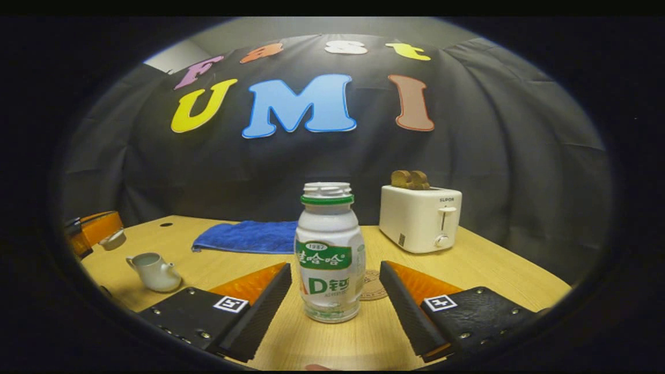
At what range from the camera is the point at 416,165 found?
0.499 metres

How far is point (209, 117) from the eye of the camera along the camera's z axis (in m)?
0.461

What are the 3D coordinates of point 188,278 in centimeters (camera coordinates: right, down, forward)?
(-24.0, 16.1, 16.7)

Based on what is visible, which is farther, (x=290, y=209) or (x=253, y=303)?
(x=290, y=209)

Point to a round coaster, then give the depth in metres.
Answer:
[374, 287], 0.196 metres

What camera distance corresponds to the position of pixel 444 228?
0.937ft

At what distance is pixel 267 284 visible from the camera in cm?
9.2

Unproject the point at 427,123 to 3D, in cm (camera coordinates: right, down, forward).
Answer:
(31.7, -25.3, 47.8)

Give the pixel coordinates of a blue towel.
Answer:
(248, 237)

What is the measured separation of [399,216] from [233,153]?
517 millimetres

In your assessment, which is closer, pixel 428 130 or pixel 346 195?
pixel 346 195

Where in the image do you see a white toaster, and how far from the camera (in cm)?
[419, 216], 29.5 cm

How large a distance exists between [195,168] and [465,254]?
34.16 inches

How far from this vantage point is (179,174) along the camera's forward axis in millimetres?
501

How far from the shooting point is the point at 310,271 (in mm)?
127

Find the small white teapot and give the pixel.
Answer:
(153,272)

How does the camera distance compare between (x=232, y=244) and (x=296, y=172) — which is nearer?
(x=232, y=244)

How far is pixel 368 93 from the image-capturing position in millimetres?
467

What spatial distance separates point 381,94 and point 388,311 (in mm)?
610

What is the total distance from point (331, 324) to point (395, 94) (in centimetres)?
65.6

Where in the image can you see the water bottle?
(328, 258)

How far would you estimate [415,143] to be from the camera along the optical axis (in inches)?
19.27
